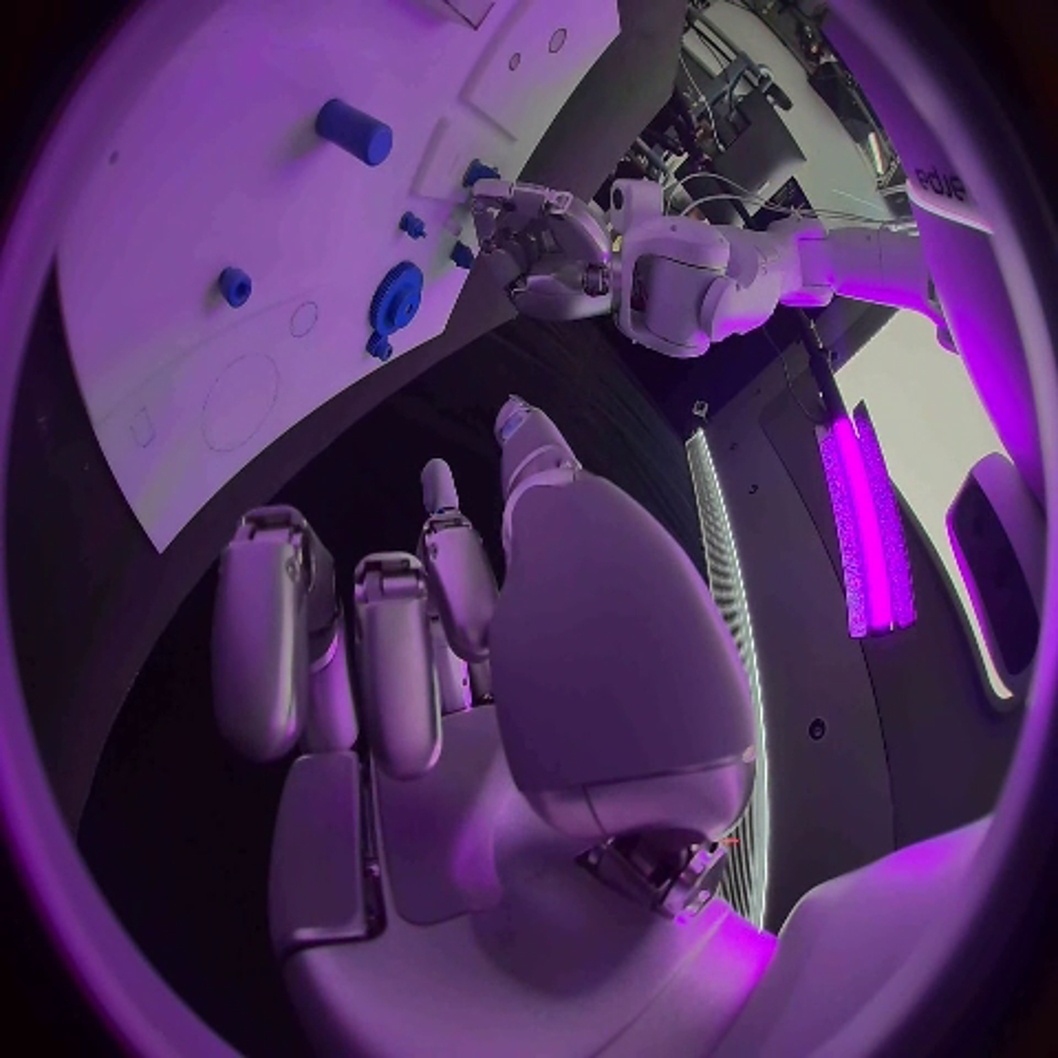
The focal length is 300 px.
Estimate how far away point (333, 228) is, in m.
0.12
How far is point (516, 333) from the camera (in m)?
1.47
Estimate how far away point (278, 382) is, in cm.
16.4
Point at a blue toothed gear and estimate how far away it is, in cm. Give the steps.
Position in the image: (397, 296)
Opposite edges: (370, 353), (414, 264)
Apparent size = √((414 − 370)² + (353 − 264)²) = 99 px
Real size ≈ 7.8 cm
Distance = focal length × real size ÷ apparent size = 300 × 7.8 ÷ 99 = 23.6 cm
